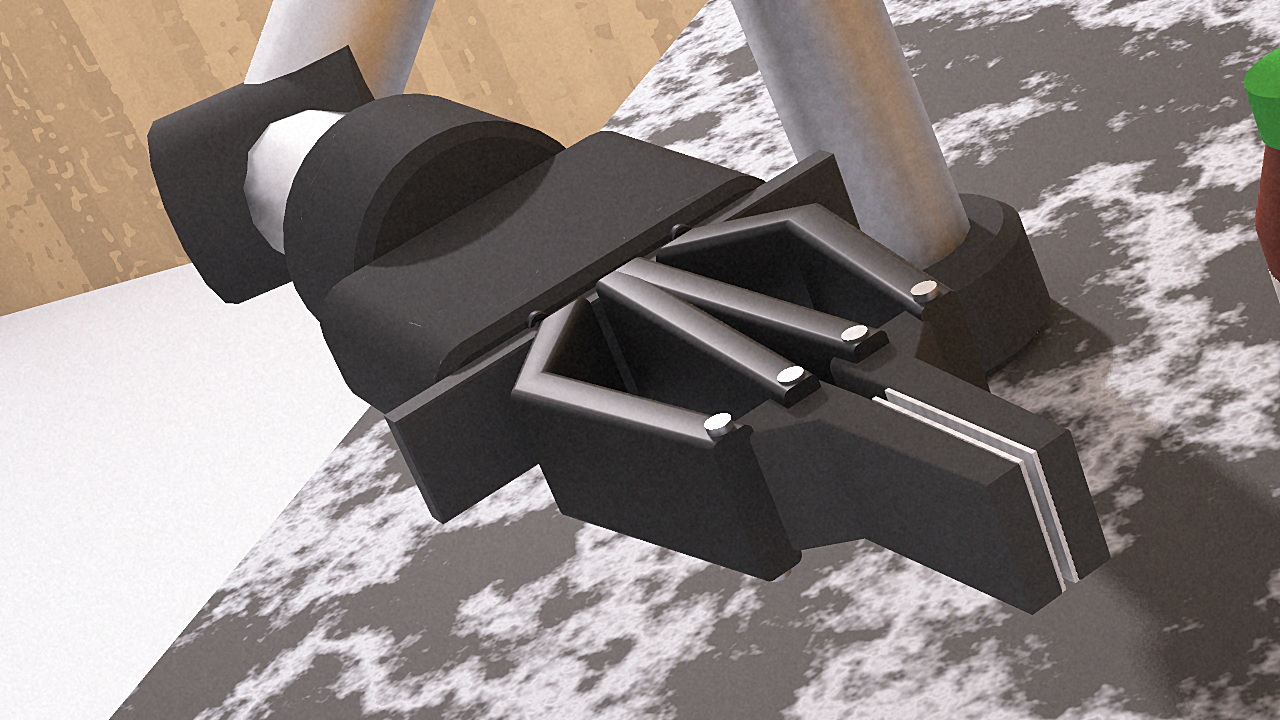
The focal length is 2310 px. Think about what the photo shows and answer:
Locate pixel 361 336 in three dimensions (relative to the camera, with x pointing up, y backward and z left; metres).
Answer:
(0.005, -0.463, 0.056)

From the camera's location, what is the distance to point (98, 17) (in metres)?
3.419

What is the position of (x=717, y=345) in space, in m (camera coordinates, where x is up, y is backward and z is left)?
(0.002, -0.395, -0.013)

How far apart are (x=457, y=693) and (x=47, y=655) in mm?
2069

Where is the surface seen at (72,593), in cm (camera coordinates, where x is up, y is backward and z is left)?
(-27.4, -271.3, 66.7)

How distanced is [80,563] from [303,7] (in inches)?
90.35

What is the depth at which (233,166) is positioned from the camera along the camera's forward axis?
57.5cm

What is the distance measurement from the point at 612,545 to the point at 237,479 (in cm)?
219.2

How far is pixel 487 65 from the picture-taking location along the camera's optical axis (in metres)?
3.286

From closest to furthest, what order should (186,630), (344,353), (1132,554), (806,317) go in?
(806,317), (344,353), (1132,554), (186,630)

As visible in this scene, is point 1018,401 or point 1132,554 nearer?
point 1132,554

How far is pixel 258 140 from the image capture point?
57.5 centimetres

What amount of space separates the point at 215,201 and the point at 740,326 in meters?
0.214

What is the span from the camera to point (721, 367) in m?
0.393

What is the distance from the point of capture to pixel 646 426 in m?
0.382

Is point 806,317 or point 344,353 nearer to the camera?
point 806,317

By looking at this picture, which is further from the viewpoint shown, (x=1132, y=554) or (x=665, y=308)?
(x=1132, y=554)

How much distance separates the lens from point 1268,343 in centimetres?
62.0

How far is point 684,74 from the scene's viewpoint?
1008 mm

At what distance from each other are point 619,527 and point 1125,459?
23.2 centimetres

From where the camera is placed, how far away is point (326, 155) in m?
0.514

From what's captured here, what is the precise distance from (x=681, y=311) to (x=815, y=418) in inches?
2.03

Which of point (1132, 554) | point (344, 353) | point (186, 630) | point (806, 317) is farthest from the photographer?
point (186, 630)
